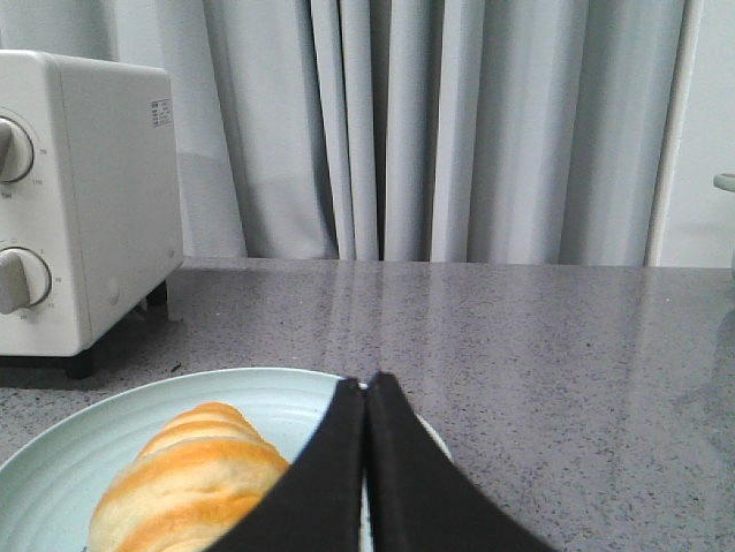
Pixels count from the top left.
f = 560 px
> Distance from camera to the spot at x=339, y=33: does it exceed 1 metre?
no
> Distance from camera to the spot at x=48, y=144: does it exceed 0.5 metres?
no
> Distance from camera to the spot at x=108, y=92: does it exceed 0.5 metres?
no
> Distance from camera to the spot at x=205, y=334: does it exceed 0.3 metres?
yes
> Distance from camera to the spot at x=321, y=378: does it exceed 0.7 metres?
no
